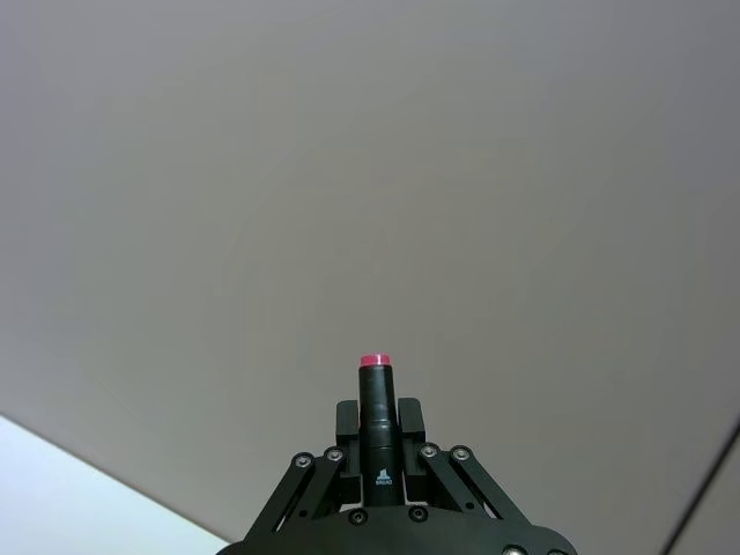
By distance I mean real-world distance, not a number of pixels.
Going straight from point x=382, y=276 to point x=276, y=369 covers 11 cm.
Going straight from point x=78, y=482 to point x=470, y=238 covers 39 cm.
From where the picture was taken, point x=498, y=266 is about 25 cm away.
Point x=276, y=369 is at a depth of 32 cm.
From the lens, point x=382, y=276 is about 27 cm away.
From the look of it, point x=472, y=100 is 23 cm from the camera.
